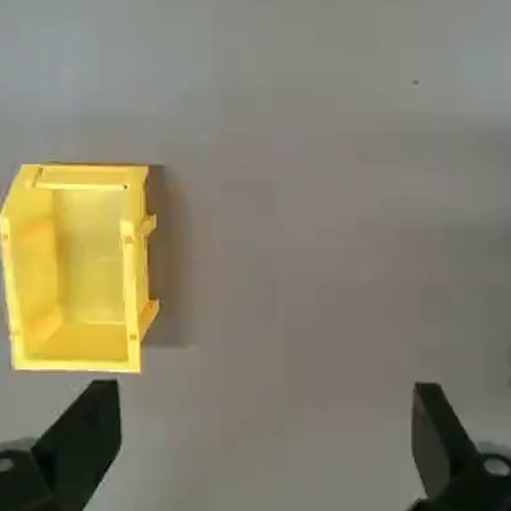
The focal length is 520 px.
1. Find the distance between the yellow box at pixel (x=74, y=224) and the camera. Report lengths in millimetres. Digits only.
501
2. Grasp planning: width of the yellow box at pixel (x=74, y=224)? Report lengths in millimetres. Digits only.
119
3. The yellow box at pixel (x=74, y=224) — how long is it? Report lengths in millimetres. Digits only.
185
